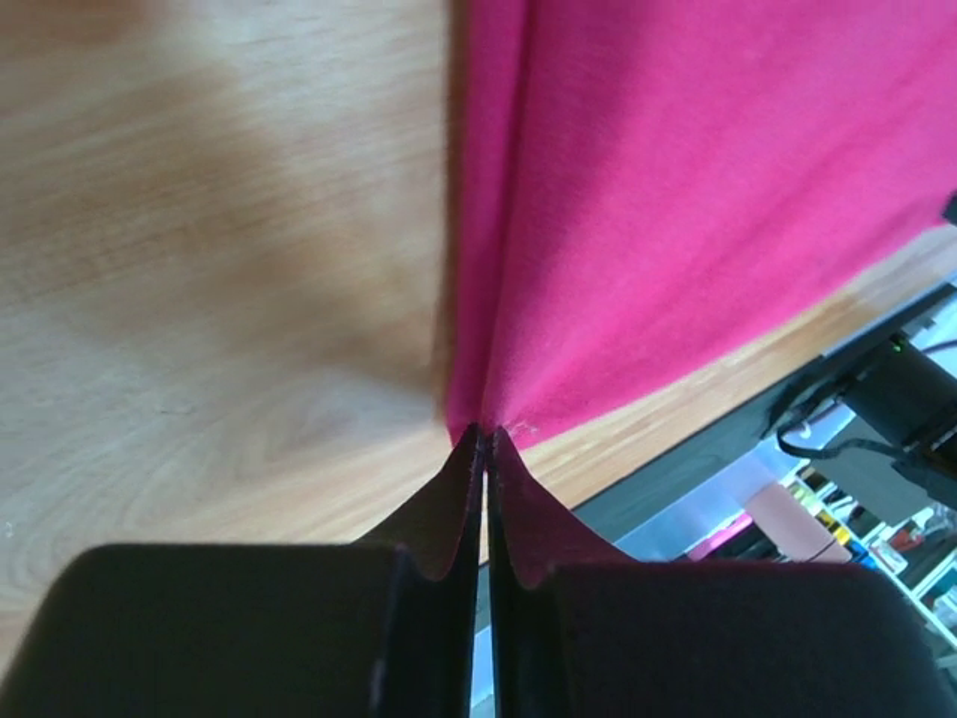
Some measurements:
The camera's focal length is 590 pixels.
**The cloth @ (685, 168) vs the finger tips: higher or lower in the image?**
The cloth @ (685, 168) is higher in the image.

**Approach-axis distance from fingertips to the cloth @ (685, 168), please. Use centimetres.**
Around 3.0 centimeters to go.

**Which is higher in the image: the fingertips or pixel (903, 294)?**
In the image, pixel (903, 294) appears higher than the fingertips.

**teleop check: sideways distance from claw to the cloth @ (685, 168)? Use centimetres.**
It comes to 4.3 centimeters to the right.

